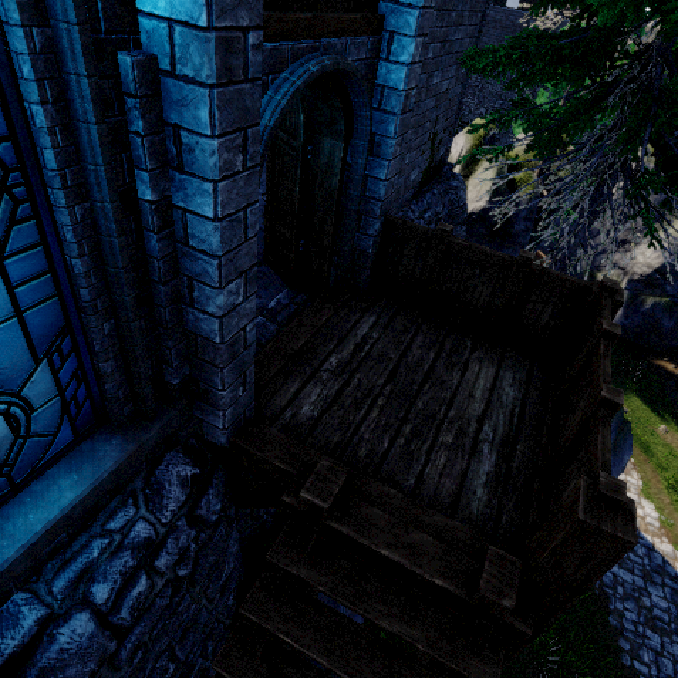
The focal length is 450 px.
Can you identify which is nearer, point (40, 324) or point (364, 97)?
point (40, 324)

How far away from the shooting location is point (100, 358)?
115 inches

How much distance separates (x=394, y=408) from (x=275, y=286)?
246 cm

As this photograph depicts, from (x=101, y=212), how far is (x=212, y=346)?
1.25m

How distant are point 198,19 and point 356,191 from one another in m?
3.19

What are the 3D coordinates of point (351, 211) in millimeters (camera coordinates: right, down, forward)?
(160, -1517, 5295)

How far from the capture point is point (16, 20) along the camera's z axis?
5.83 ft

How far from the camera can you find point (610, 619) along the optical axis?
36.6 ft

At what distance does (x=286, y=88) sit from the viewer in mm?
3164

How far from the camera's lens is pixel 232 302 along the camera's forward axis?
3201 mm

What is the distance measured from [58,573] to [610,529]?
359 centimetres

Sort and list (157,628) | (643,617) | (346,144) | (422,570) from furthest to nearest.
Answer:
(643,617)
(346,144)
(157,628)
(422,570)

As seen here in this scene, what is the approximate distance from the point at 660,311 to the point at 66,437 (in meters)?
23.0

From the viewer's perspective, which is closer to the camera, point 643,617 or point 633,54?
point 633,54

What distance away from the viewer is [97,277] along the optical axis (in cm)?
262

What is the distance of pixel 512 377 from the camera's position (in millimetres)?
5306

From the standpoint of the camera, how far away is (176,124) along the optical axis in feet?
8.00

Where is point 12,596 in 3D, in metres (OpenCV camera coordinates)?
(-2.08, 1.64, 3.07)

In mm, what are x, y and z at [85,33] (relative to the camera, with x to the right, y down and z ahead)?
(-1060, -1289, 1906)

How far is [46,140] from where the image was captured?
2067 mm

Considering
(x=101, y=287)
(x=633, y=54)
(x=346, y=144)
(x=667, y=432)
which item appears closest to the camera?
(x=101, y=287)

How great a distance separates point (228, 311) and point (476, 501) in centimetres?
267

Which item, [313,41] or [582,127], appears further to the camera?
[582,127]
